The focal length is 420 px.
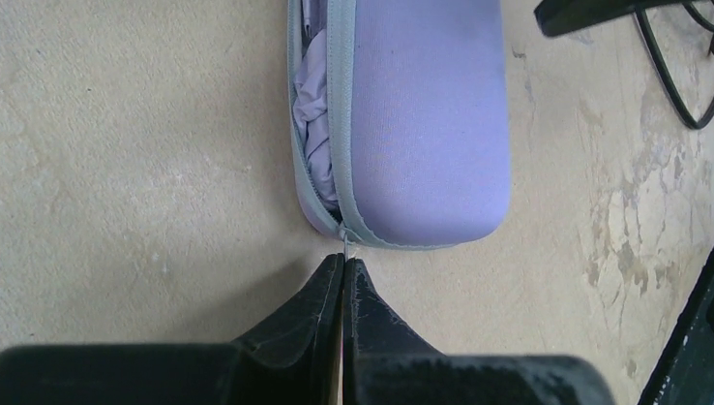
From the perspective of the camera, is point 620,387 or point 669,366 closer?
point 620,387

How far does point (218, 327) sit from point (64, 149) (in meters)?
0.074

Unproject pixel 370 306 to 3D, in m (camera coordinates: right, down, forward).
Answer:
(0.003, 0.024, 0.096)

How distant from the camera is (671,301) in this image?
0.332m

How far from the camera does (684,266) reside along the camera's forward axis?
1.147 feet

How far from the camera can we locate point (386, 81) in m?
0.125

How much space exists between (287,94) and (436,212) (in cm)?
7.8

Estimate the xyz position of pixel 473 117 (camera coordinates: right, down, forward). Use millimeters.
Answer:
(39, -28, 138)

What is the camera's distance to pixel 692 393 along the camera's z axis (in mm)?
328

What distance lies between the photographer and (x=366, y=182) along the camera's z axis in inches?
4.95

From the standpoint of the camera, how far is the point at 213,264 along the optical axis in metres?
0.146

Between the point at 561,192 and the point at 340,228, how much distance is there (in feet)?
0.596

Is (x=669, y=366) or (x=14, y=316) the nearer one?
(x=14, y=316)

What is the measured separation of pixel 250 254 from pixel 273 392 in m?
0.111

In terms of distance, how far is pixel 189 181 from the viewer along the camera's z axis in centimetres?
14.3

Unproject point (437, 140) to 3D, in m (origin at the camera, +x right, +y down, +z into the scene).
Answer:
(0.026, -0.020, 0.131)

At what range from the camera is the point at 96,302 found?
0.416ft

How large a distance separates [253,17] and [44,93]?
0.245ft

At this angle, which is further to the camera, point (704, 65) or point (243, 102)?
point (704, 65)

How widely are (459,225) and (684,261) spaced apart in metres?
0.330

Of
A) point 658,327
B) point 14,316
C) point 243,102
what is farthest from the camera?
point 658,327

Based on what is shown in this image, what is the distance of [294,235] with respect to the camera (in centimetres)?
16.3

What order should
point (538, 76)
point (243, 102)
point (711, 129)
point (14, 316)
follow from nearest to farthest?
point (14, 316), point (243, 102), point (538, 76), point (711, 129)
